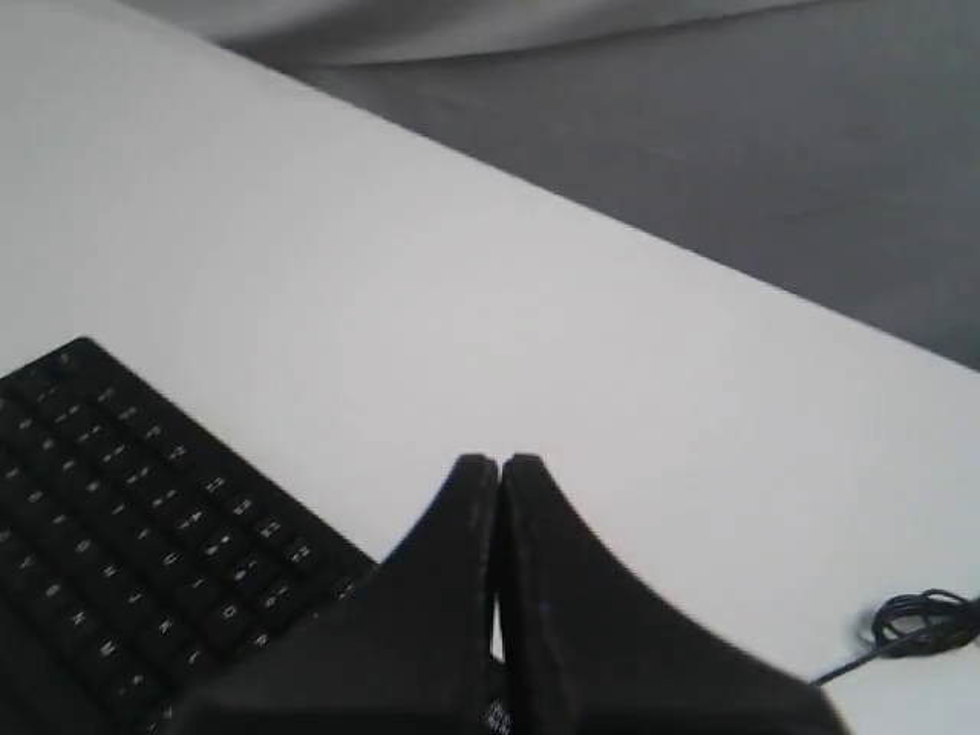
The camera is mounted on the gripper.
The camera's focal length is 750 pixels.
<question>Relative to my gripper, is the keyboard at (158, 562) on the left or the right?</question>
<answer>left</answer>
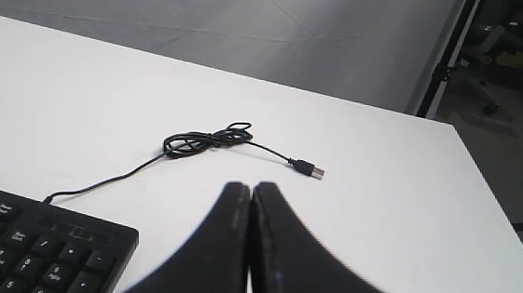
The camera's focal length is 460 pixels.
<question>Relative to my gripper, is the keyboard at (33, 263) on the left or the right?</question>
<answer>left</answer>
